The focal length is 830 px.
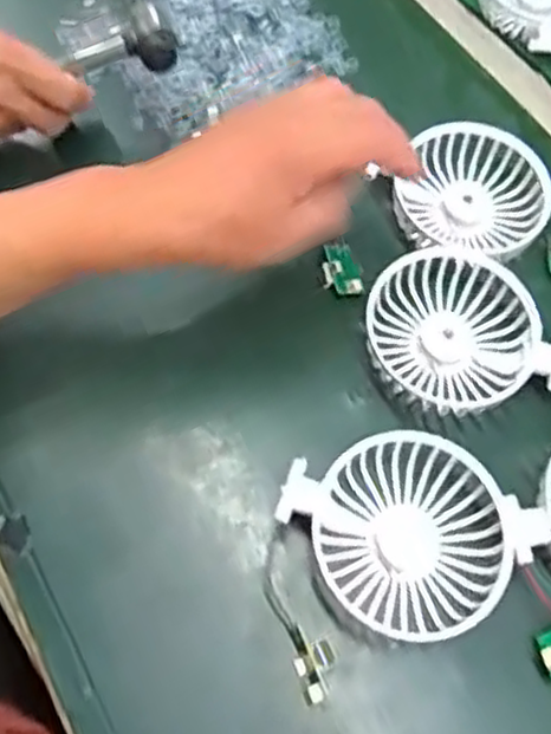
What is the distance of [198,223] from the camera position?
35.1 cm

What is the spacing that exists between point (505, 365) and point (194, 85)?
0.26 meters

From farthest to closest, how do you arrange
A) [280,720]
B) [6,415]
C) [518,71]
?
1. [518,71]
2. [6,415]
3. [280,720]

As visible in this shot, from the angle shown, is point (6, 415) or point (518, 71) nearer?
point (6, 415)

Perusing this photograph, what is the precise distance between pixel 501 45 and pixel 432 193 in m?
0.15

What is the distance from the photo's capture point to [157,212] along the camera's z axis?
1.147 ft

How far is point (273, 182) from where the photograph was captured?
1.111 ft

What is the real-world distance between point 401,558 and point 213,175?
0.20 m

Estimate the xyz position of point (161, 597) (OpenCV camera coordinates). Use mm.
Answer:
(-53, 102, 410)

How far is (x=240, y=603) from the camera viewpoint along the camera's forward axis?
0.41 m

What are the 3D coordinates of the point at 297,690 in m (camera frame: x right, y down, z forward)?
(0.010, 0.139, 0.400)

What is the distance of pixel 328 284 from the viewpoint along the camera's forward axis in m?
0.47

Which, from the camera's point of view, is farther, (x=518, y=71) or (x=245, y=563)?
(x=518, y=71)

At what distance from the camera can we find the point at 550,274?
47.3 cm

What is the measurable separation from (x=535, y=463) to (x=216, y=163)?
0.22 metres

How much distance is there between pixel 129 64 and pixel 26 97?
103mm

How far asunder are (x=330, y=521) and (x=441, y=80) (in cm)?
30.1

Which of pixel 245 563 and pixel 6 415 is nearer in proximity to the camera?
pixel 245 563

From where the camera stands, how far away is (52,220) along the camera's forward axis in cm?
35.5

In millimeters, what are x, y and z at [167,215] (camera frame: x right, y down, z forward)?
(-46, -66, 350)

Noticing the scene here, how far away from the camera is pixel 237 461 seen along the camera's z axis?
439mm

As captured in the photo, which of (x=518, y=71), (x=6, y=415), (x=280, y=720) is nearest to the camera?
(x=280, y=720)

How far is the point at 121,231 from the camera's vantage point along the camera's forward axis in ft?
1.16
